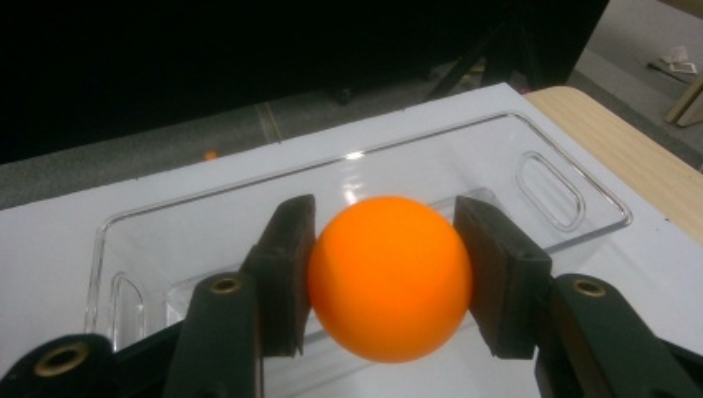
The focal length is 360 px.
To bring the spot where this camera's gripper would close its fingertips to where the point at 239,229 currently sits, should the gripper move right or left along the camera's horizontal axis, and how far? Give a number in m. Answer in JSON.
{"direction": "left", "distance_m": 0.078}

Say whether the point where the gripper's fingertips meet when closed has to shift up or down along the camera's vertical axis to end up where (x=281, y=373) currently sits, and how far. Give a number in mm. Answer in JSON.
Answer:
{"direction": "down", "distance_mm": 92}

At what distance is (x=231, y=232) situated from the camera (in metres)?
0.23

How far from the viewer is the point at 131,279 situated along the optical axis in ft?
0.64

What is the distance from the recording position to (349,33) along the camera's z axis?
1136mm

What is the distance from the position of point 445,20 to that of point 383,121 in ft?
3.44

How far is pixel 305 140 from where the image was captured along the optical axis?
334mm

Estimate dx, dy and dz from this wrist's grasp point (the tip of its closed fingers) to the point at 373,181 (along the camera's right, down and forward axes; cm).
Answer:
(0.6, -1.8, 12.5)

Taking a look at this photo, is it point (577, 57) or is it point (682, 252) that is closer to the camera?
point (682, 252)

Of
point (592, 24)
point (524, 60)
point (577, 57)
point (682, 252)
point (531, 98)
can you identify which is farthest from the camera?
point (524, 60)

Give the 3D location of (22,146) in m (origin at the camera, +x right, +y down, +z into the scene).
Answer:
(-0.978, -0.155, 1.066)

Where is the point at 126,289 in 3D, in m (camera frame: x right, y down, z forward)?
(-0.117, 0.047, 0.187)

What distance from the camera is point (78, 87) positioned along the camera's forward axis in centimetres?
97.9

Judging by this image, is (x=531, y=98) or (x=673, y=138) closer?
(x=531, y=98)

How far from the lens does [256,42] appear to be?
1.05 m

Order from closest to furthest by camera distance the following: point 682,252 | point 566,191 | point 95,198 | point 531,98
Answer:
point 566,191 → point 682,252 → point 95,198 → point 531,98

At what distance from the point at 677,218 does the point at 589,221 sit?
0.16 metres

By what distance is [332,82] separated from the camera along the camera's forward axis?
130.7 cm

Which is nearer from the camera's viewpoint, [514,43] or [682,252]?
[682,252]

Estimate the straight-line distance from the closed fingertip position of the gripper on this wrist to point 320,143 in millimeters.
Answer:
228

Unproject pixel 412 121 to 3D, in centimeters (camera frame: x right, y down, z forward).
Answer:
(5.9, -7.4, 34.8)

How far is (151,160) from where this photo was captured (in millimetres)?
1241

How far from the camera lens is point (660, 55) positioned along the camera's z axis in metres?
1.68

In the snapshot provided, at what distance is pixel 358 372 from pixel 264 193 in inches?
4.53

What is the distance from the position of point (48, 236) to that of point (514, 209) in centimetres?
34.6

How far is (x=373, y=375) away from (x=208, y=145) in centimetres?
123.9

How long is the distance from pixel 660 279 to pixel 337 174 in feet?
0.74
